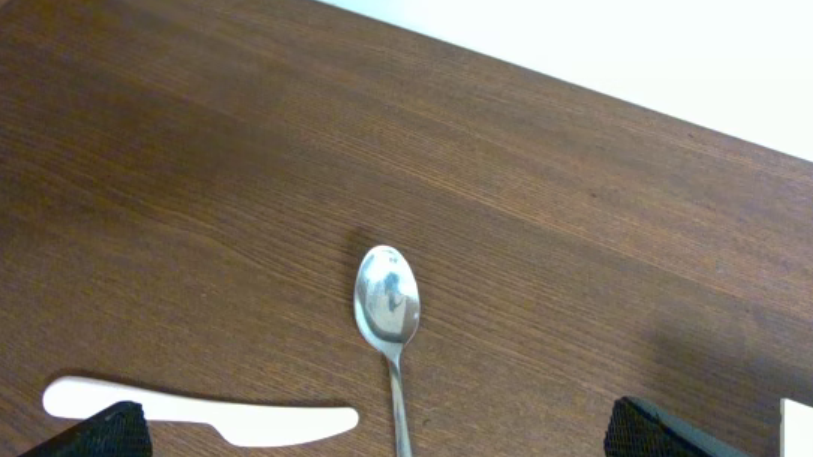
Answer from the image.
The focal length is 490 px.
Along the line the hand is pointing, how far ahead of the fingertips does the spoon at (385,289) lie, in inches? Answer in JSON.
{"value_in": 7.3}
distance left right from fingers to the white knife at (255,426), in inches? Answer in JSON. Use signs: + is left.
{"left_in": 2.8}
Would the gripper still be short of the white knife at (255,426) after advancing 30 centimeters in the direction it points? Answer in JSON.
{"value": false}
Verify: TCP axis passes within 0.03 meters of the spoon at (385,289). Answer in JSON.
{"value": false}
